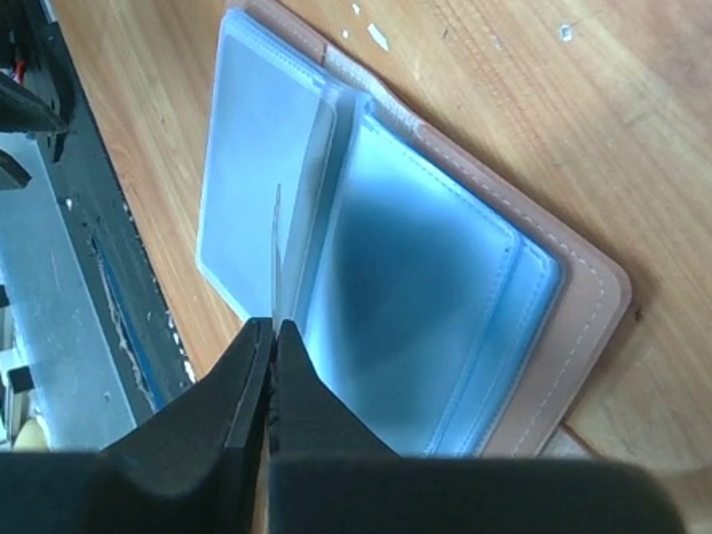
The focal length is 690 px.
The distance between the camera and the spot at 121,50 comes out to 31 cm.
The distance between the lens and the spot at 663,260 is 12 cm.
Measured from the camera, the spot at 693,0 is 11 cm away.
From the camera's viewpoint, the closer of the spot at 159,403 and the spot at 428,300 is the spot at 428,300.
The distance between the camera and the spot at 209,411 comes out to 9 cm.
Measured from the camera, the spot at 188,135 is 27 cm away.
The real-world distance between the spot at 663,260 and the spot at 159,403 is approximately 31 cm.
